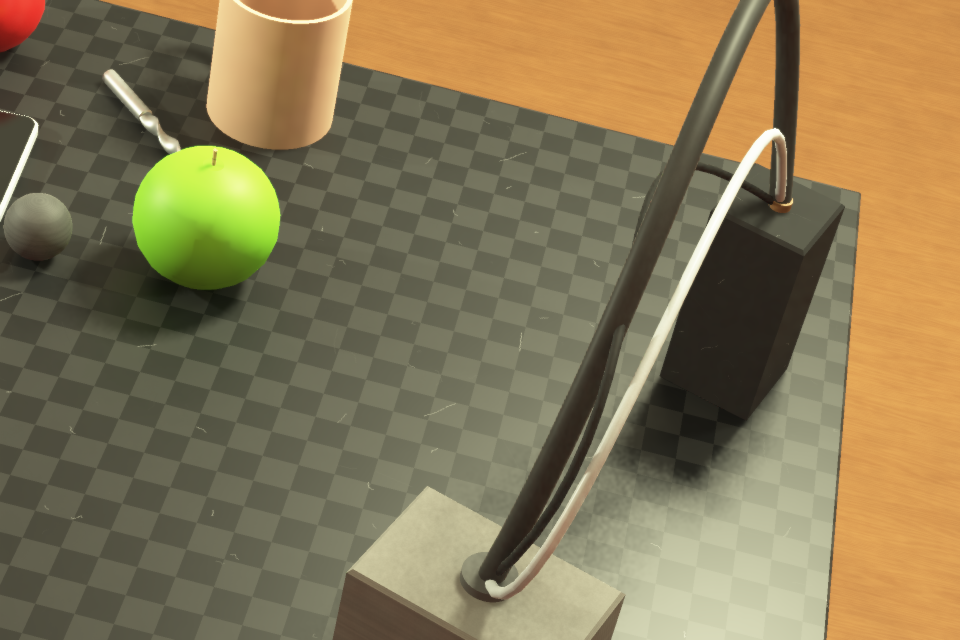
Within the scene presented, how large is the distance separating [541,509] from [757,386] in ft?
0.985

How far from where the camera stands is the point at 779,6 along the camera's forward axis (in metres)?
1.171

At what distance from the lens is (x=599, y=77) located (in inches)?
107.34

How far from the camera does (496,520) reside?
1.212 meters

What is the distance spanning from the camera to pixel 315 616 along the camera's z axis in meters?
1.139

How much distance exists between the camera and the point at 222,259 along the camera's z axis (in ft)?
4.160

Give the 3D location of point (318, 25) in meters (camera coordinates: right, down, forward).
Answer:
(-0.096, -0.176, 1.370)

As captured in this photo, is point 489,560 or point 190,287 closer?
point 489,560

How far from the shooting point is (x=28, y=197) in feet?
4.220

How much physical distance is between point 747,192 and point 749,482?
16.0 cm

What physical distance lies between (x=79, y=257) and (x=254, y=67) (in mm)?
166

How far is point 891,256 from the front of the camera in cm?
256.0

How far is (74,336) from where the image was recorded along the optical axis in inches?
49.65

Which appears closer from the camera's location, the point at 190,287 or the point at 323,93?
the point at 190,287

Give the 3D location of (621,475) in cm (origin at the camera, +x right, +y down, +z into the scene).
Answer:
(7.7, 8.5, 125.6)

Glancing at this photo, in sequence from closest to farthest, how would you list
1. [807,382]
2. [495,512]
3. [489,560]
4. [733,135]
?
[489,560] < [495,512] < [807,382] < [733,135]

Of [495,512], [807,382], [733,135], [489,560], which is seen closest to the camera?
[489,560]

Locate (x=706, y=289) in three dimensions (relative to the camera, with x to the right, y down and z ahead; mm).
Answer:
(126, -17, 1272)

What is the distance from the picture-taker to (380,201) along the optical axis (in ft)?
4.599

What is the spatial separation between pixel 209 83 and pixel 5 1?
0.133 m

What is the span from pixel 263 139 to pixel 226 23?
7.7 cm

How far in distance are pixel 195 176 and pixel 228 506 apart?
0.641 ft

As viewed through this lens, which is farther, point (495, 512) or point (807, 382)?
point (807, 382)
